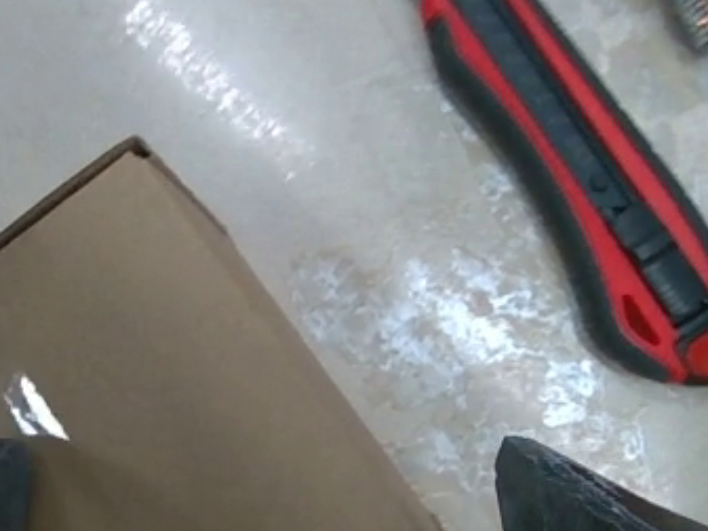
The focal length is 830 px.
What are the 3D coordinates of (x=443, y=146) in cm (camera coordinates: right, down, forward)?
(2.6, -3.5, 26.0)

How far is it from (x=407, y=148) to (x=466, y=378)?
0.235 feet

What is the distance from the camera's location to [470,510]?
24.4 cm

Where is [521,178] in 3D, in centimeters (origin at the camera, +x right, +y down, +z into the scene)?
(4.9, -2.5, 25.5)

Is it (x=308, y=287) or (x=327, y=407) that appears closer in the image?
(x=327, y=407)

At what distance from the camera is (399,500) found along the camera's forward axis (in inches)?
5.79

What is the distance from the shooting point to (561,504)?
12.0cm

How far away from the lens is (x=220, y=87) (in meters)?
0.262

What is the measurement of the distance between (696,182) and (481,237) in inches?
2.54

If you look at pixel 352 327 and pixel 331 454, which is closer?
pixel 331 454

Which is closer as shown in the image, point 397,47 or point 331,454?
point 331,454

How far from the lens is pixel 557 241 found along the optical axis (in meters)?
0.249

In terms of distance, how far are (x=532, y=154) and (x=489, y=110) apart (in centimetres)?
1.8

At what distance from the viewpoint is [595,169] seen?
0.247 meters

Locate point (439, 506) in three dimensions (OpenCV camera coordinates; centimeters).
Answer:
(2.5, 7.2, 24.4)

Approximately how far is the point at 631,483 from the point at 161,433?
0.157m

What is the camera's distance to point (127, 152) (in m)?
0.154

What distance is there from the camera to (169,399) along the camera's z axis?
14.7 centimetres

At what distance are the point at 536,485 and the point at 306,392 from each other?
0.140 feet

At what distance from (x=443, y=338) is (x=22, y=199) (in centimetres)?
13.8

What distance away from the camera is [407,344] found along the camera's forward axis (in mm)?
251
